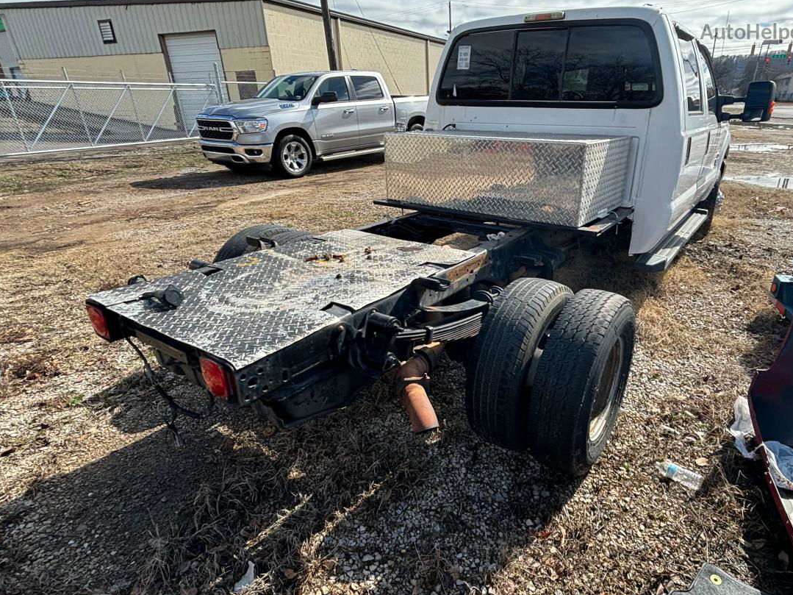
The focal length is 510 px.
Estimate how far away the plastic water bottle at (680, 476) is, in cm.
259.8
